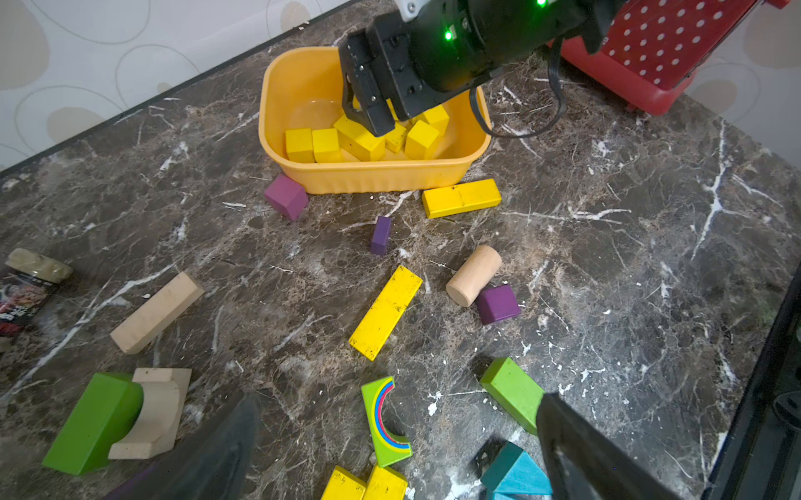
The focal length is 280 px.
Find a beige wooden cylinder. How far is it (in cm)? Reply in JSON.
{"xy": [477, 271], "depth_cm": 28.2}
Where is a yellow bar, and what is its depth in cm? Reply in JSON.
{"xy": [368, 339], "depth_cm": 26.7}
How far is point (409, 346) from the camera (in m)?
0.281
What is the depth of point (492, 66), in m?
0.185
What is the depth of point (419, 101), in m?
0.221
